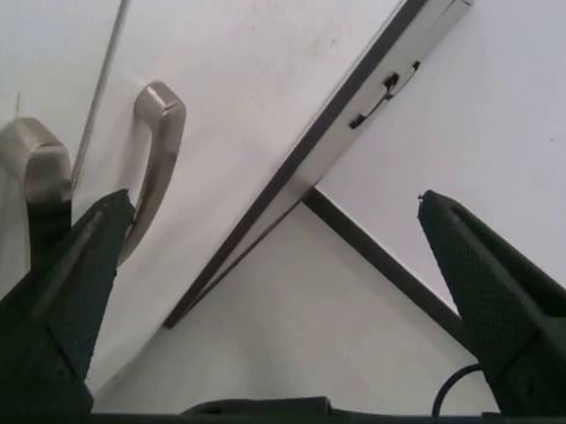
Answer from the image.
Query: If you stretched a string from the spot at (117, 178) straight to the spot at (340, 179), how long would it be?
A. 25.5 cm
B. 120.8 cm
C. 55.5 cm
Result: B. 120.8 cm
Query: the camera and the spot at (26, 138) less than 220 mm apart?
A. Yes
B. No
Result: A. Yes
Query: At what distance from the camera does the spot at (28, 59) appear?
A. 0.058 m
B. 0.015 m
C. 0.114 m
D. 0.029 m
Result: C. 0.114 m
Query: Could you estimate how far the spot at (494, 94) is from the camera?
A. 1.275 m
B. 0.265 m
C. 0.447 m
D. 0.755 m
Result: A. 1.275 m
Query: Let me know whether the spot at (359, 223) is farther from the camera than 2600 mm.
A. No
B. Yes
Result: A. No
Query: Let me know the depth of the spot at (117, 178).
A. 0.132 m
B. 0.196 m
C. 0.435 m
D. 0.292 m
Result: B. 0.196 m
